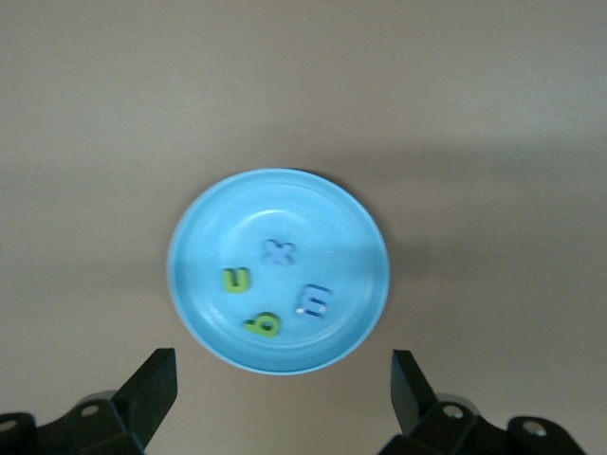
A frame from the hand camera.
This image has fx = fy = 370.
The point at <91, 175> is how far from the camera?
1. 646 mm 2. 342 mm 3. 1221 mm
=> 2.
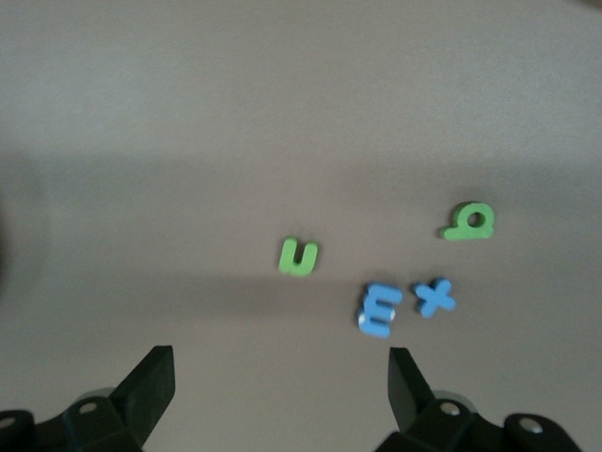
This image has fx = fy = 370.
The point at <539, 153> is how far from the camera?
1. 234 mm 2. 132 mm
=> 1.
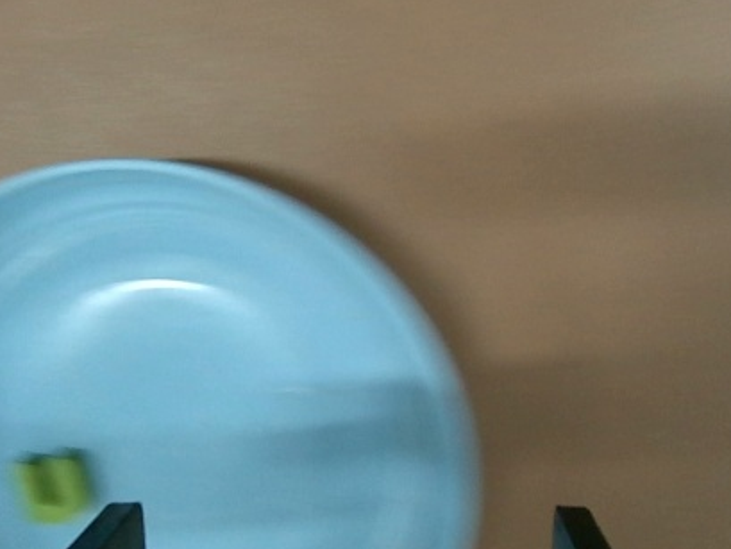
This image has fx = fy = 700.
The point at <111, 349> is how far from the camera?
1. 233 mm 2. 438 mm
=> 1.
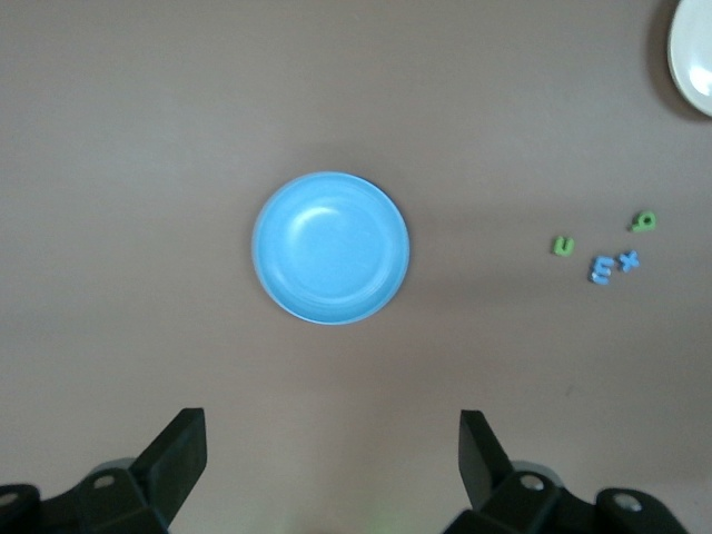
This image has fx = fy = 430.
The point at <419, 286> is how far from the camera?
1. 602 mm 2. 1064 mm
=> 1.
